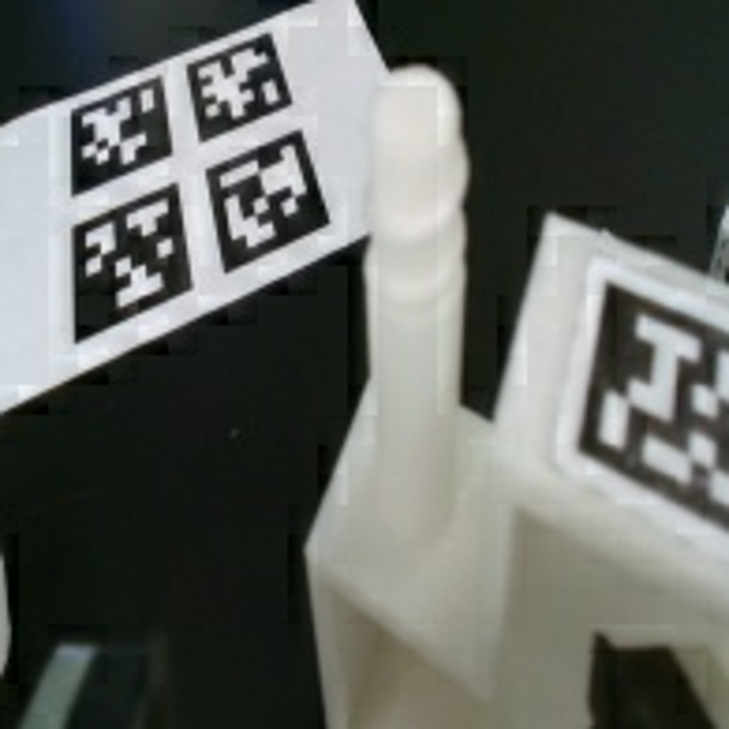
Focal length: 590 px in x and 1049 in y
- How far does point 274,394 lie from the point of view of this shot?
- Relative to the camera, point 274,394 sits at a depth of 21.9 centimeters.
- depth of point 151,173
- The distance from the camera to point 151,173 comes out to 28.4 centimeters.
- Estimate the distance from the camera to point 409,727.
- Looking through the camera, point 409,727 is about 12.8 centimeters away.
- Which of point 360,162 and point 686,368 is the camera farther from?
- From the camera's viewpoint, the farther of point 360,162 and point 686,368 is point 360,162.
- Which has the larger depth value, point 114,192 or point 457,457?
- Comparing point 457,457 and point 114,192, the more distant object is point 114,192.
